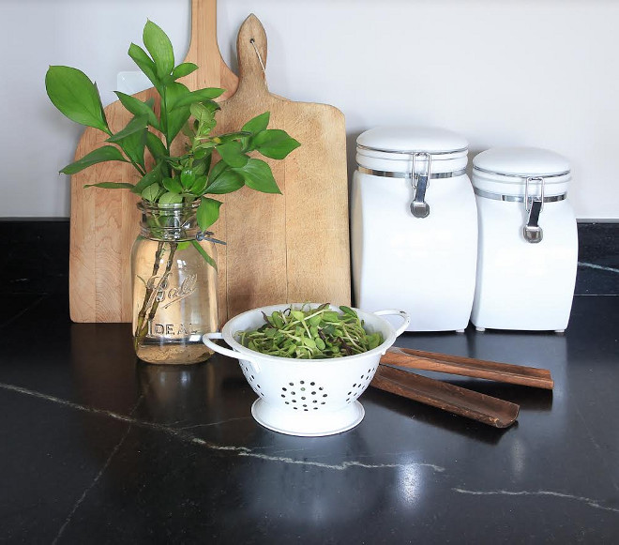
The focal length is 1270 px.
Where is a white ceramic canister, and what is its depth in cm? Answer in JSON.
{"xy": [415, 226], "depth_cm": 148.8}
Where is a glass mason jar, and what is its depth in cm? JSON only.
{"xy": [173, 285], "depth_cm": 144.3}
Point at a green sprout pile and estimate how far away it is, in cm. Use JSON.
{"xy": [310, 333], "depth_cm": 131.1}
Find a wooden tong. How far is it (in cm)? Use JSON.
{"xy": [453, 392], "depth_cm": 136.1}
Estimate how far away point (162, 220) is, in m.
1.407
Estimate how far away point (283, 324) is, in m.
1.335
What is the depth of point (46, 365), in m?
1.451
